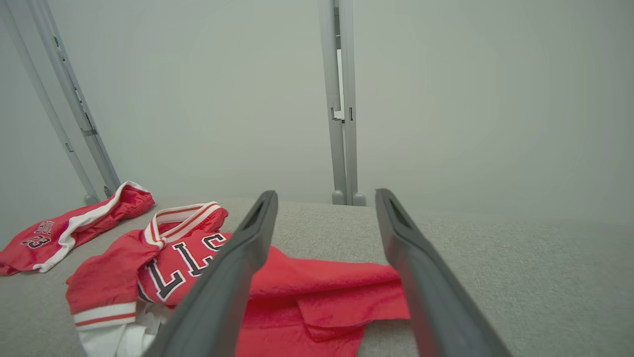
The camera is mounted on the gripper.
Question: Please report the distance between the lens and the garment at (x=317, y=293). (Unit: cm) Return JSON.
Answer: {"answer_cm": 24.0}

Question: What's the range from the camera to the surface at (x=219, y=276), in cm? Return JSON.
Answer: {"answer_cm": 6.8}

